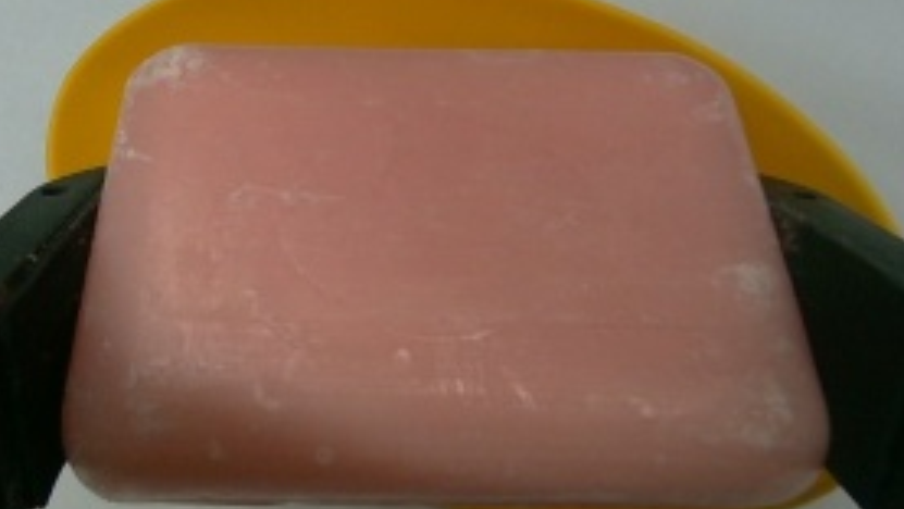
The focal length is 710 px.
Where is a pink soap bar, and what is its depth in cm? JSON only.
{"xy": [442, 301], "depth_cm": 7.0}
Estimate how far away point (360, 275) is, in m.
0.071
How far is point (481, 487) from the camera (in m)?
0.065
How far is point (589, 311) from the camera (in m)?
0.070
